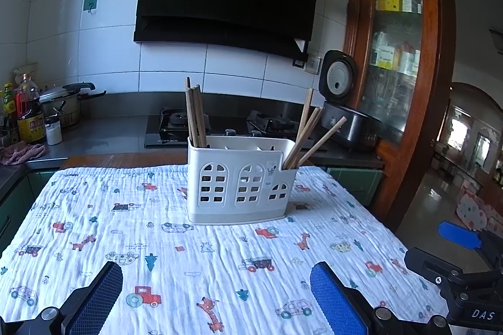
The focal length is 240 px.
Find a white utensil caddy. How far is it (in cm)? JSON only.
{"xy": [238, 181], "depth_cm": 38.1}
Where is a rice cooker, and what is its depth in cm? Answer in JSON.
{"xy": [358, 133], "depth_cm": 94.8}
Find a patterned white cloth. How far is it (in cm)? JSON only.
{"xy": [217, 323], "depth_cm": 25.6}
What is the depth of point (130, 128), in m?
0.900
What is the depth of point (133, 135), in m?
0.832
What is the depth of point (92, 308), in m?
0.077
